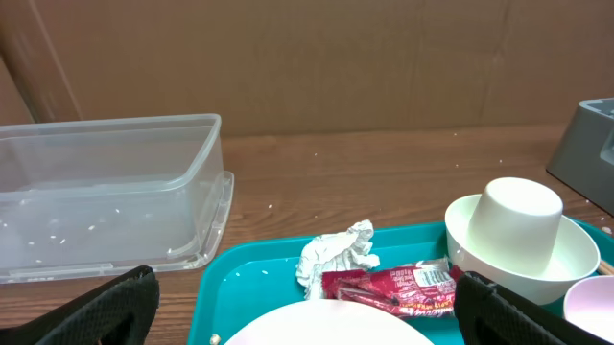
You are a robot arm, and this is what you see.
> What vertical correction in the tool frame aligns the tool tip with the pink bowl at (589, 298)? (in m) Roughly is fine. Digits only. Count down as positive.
0.11
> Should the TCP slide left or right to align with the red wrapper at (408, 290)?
right
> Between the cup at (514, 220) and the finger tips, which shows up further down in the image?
the finger tips
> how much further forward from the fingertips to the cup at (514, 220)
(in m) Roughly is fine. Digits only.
0.14
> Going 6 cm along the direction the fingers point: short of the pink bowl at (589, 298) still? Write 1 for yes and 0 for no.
1
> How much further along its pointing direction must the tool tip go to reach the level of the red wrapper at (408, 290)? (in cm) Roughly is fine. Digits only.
13
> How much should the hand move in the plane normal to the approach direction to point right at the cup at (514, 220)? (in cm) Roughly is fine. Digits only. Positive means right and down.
[17, 7]
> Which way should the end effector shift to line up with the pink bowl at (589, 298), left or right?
right
